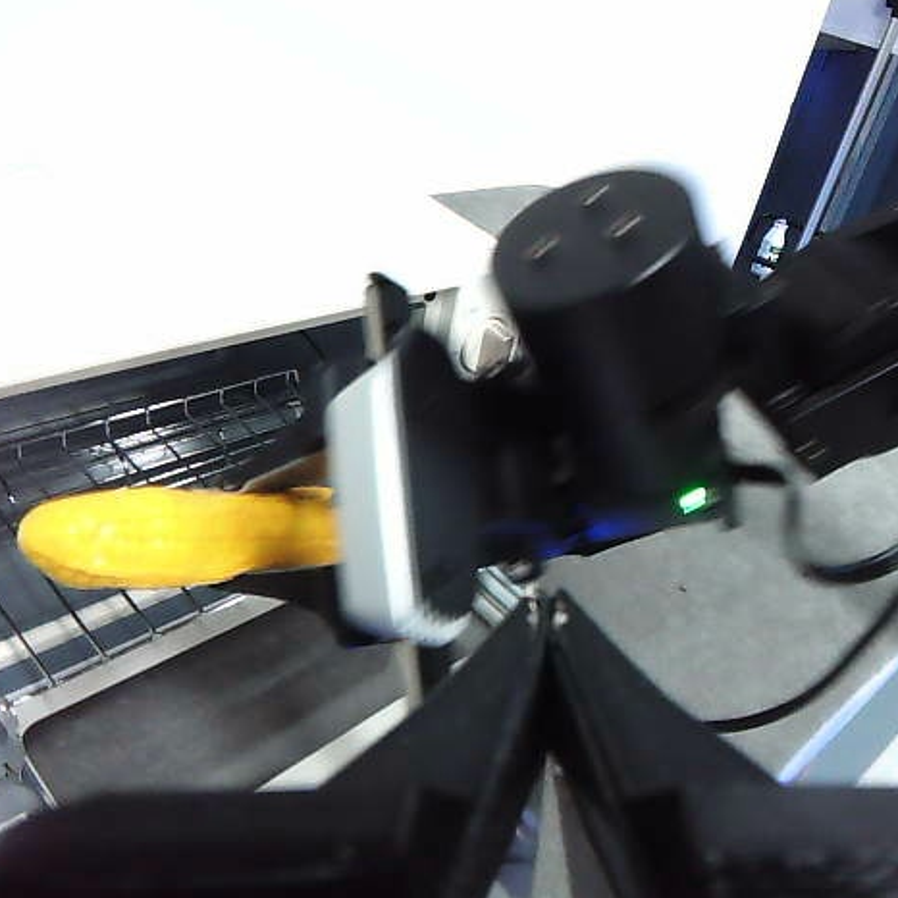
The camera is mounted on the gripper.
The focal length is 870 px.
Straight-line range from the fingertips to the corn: 11.9 centimeters.
